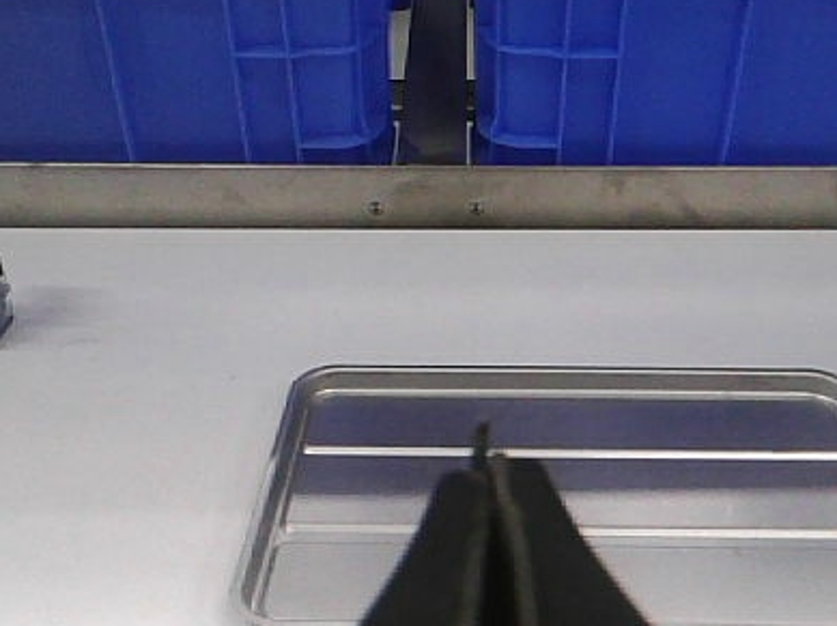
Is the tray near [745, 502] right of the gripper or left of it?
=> Right, as far as I can tell.
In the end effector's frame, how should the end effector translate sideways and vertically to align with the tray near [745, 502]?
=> You'd move 0.097 m to the right and 0.148 m down.
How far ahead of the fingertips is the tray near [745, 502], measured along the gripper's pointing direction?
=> 0.230 m.
